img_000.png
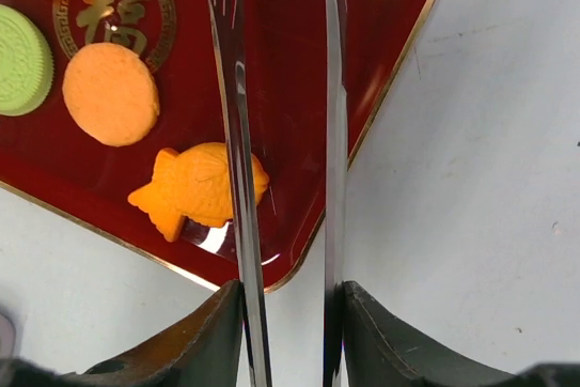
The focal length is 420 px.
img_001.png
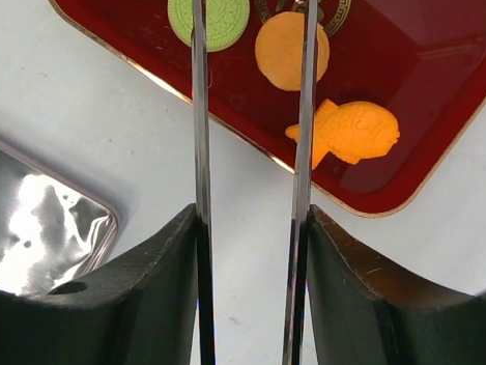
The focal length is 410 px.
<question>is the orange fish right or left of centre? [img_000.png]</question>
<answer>left</answer>
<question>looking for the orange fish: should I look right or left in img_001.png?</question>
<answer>right</answer>
